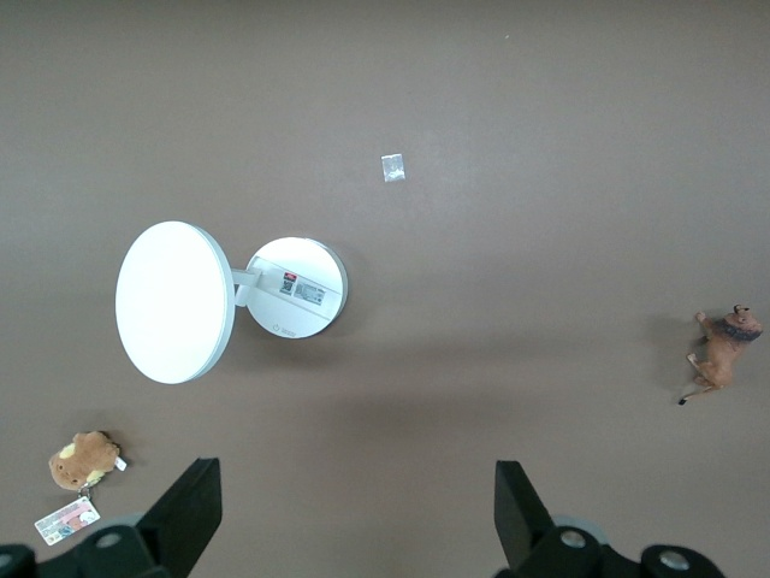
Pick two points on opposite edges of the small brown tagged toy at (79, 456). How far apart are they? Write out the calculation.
True size ≈ 5.9 cm
Edge pixels: (69, 444), (100, 479)
Apparent size = √((100 − 69)² + (479 − 444)²) = 47 px
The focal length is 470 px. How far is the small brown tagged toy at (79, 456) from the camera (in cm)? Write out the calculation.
Depth = focal length × true size ÷ apparent size = 470 × 5.9 ÷ 47 = 59.0 cm
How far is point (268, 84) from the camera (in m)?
0.543
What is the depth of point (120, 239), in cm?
57.6
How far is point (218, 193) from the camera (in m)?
0.562
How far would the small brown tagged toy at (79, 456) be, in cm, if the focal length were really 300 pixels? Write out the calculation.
Depth = focal length × true size ÷ apparent size = 300 × 5.9 ÷ 47 = 37.7 cm
